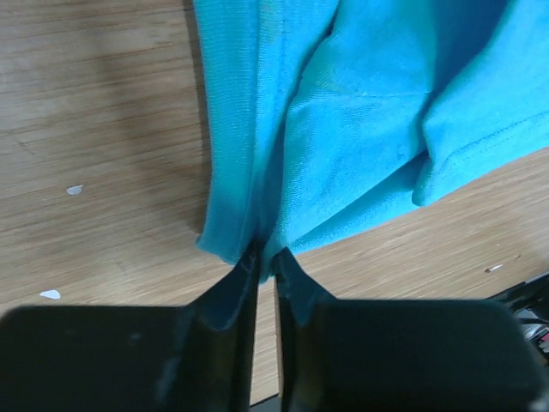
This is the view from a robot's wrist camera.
The surface at (454, 323) has a depth from the camera of three centimetres.
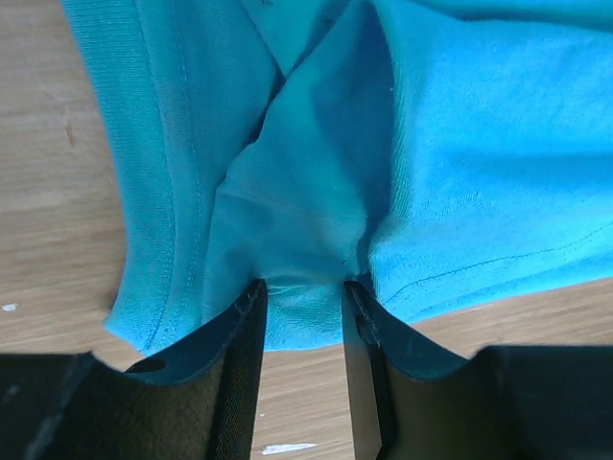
The surface at (89, 100) has a depth from the camera of ten centimetres.
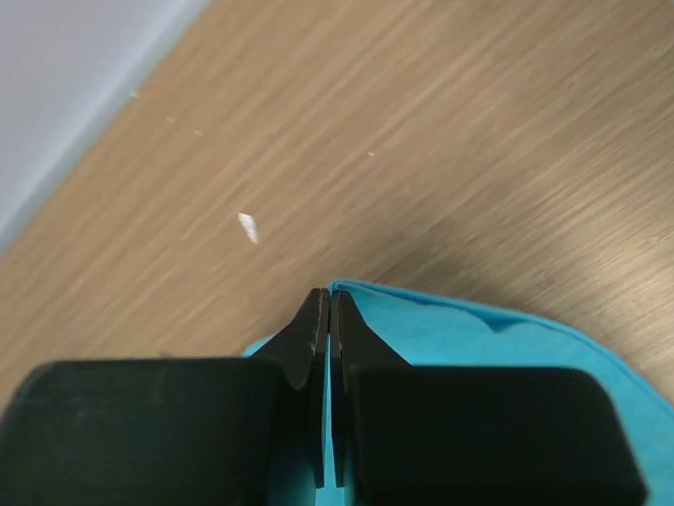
The surface at (356, 320) has a depth from the camera of eleven centimetres.
